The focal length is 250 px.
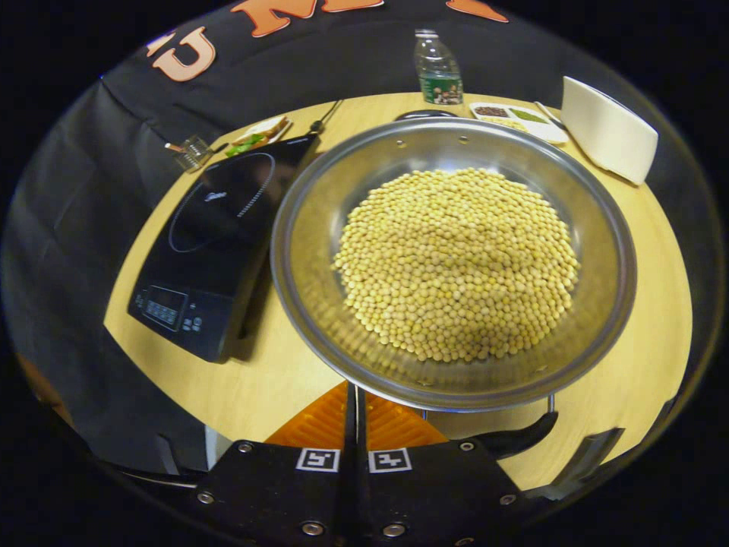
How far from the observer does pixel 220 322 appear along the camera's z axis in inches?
7.29

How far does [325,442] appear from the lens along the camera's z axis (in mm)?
72

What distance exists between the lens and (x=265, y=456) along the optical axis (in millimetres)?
54

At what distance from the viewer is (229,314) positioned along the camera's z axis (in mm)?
187

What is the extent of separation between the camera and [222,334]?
0.179 m

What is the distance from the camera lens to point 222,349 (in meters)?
0.174

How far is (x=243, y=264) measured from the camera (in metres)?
0.209

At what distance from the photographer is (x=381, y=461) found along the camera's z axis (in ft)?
0.182

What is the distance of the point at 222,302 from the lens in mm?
195
